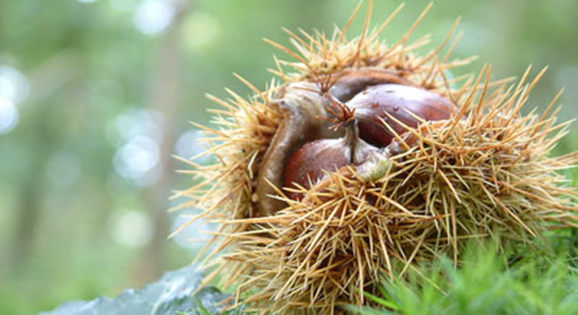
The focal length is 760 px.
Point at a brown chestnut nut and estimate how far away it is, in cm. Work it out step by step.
Location: (397, 108)
Edge pixels: (355, 117), (450, 102)
Span in pixels = sqrt((450 - 355)^2 + (117 - 102)^2) = 96 px
True span: about 2.3 cm
Distance = focal length * true span / span in pixels = 760 * 2.3 / 96 = 18.2 cm
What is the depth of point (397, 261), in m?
0.16
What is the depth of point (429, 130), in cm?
16.7
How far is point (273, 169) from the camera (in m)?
0.19
